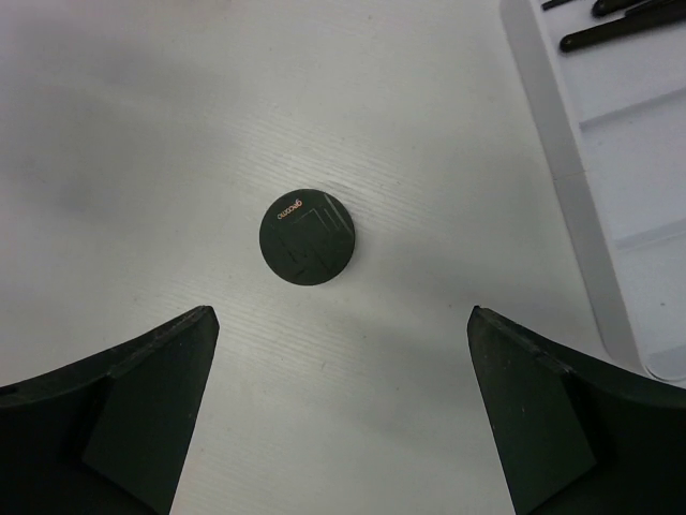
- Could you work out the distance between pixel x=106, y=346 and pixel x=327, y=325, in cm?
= 16.7
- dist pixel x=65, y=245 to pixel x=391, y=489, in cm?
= 29.9
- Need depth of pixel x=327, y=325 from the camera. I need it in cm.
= 29.8
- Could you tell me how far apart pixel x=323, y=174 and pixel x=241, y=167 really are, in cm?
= 5.8
